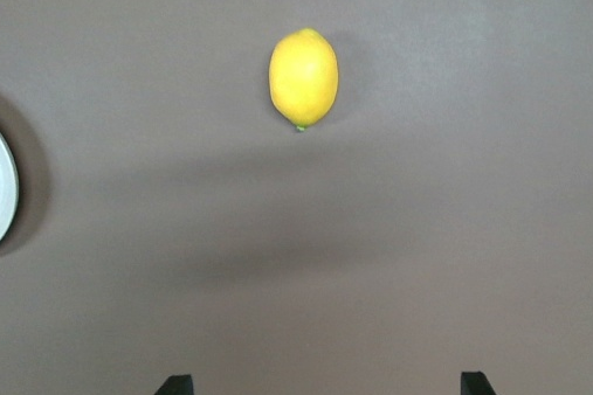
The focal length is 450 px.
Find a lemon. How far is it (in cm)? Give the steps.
Pixel: (304, 61)
Opposite edges: (303, 29), (303, 129)
Size in the image = 129 − 29 = 100 px
Real size ≈ 8.9 cm
Distance from the camera = focal length × real size / size in the image = 450 × 8.9 / 100 = 40.0 cm
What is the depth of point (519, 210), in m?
0.492
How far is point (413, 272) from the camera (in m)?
0.505
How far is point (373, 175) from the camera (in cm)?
47.9
